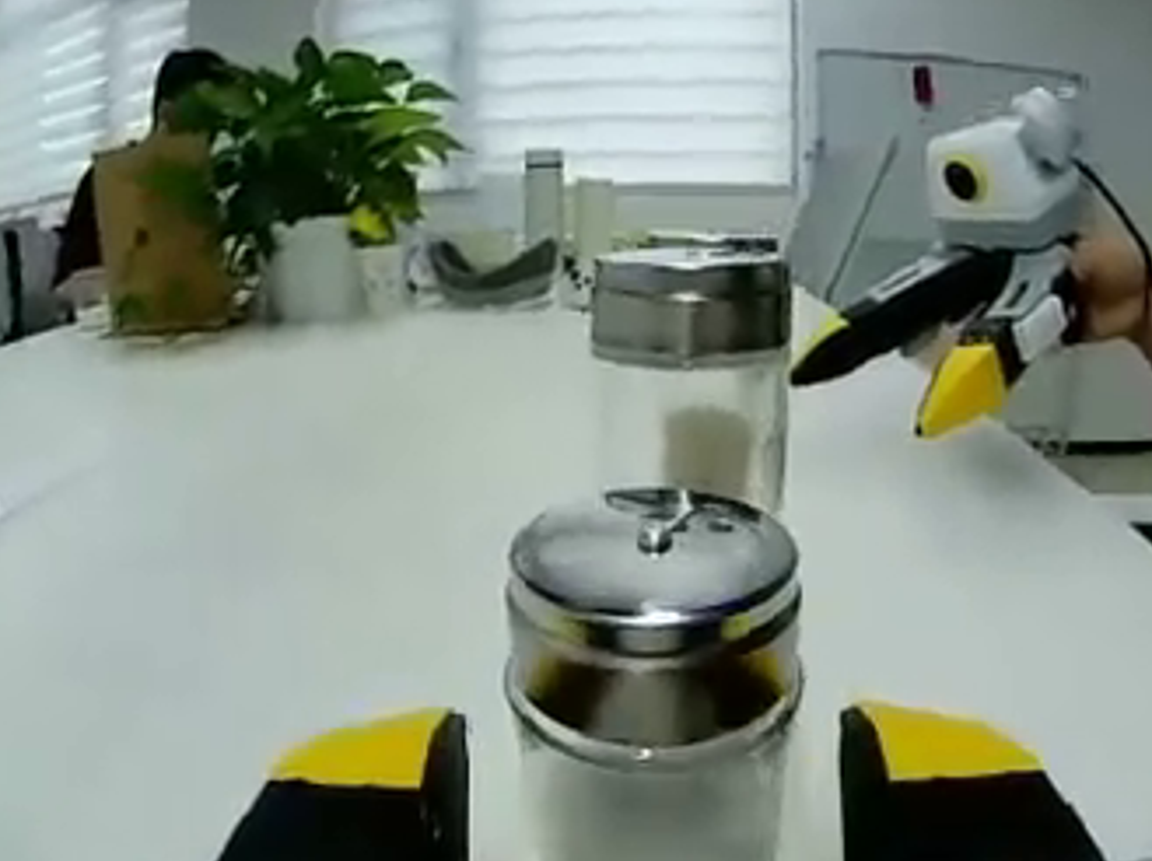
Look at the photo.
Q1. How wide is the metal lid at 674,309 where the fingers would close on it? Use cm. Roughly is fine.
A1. 3 centimetres

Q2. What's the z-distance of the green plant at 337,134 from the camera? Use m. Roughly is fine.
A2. 0.78 metres

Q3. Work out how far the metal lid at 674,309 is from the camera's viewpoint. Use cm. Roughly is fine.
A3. 18 centimetres

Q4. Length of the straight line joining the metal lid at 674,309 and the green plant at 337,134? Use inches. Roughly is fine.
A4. 30 inches

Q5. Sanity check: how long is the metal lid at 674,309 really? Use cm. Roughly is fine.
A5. 5 centimetres

